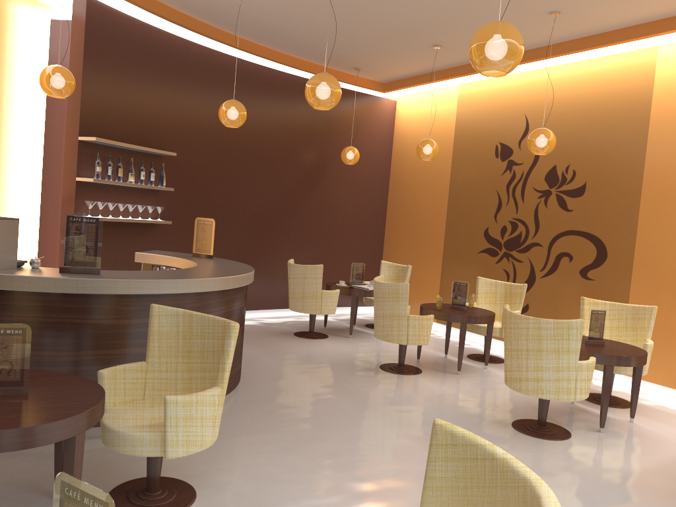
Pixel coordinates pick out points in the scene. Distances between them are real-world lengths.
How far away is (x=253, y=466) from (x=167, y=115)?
17.1 feet

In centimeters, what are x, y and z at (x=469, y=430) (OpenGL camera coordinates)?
(107, -144, -478)

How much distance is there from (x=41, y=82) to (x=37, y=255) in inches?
103

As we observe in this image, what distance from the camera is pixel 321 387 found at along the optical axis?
5.60 metres

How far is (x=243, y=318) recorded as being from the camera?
204 inches

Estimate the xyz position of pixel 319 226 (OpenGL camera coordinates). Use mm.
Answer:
(-302, 456, -9743)

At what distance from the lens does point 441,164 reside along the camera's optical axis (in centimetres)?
942

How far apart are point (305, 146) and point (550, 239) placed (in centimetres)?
403

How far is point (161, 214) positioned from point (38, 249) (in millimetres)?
1608

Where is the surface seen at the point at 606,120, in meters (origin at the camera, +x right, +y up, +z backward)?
(3.25, 1.61, -7.10)

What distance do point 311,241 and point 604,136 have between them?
464 centimetres

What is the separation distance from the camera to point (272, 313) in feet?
31.0

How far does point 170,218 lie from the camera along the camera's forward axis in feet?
25.5

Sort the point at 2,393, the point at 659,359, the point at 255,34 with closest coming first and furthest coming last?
1. the point at 2,393
2. the point at 659,359
3. the point at 255,34

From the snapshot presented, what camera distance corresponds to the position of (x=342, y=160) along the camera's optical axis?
30.4 feet

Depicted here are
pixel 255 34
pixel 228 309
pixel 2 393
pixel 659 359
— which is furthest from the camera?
pixel 255 34

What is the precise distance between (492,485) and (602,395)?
3803 mm

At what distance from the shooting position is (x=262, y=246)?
29.7 ft

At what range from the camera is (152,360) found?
3.50 m

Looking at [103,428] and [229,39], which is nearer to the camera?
[103,428]

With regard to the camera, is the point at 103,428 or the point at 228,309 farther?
the point at 228,309

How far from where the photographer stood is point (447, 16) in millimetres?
6600

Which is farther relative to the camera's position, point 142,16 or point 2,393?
point 142,16
